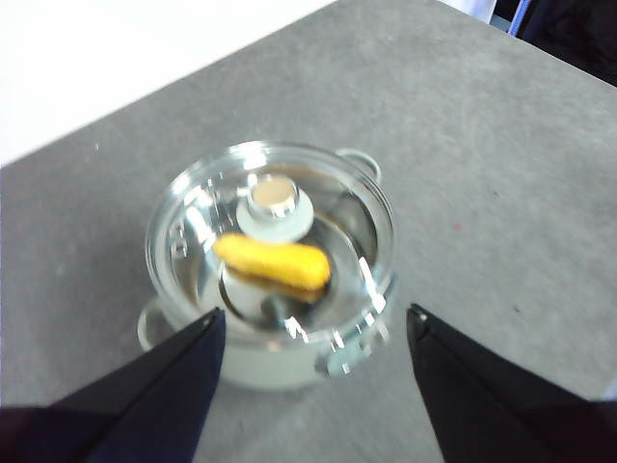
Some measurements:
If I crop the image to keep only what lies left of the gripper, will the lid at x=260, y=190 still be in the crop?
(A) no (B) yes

(B)

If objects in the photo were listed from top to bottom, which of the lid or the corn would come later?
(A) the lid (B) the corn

(B)

